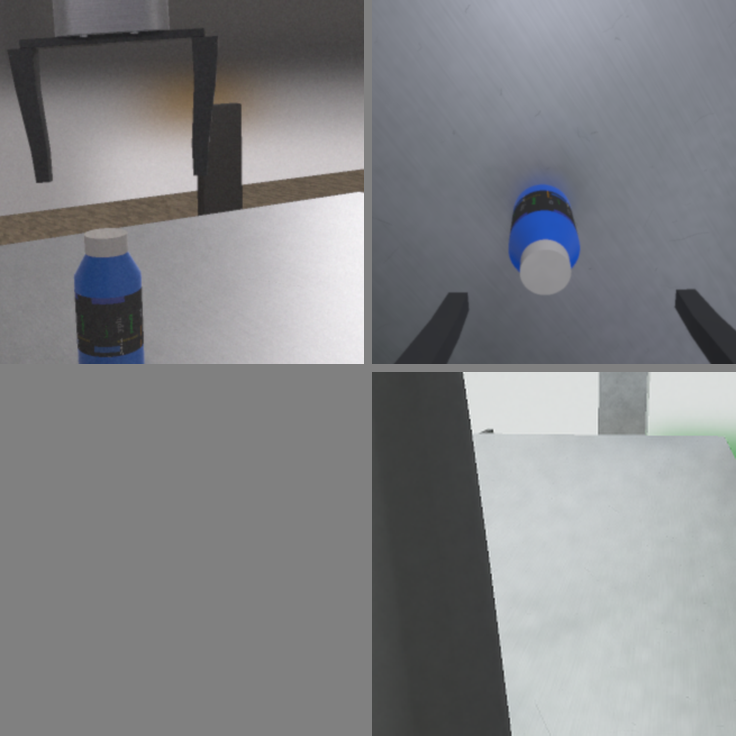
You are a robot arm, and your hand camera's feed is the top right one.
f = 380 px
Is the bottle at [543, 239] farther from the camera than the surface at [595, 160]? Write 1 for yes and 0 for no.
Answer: 0
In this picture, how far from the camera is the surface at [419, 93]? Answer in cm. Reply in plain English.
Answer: In this image, the depth of the surface at [419, 93] is roughly 28.1 centimetres.
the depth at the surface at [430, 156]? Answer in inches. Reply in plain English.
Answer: Along the camera's viewing axis, the surface at [430, 156] is 11.6 inches out.
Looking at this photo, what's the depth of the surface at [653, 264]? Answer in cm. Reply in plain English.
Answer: The surface at [653, 264] lies at roughly 33.4 centimetres from the camera.
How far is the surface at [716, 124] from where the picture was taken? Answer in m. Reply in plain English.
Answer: The distance between the lens and the surface at [716, 124] is 0.299 metres.
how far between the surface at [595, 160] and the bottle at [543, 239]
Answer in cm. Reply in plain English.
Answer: The distance from the surface at [595, 160] to the bottle at [543, 239] is 9.7 centimetres.
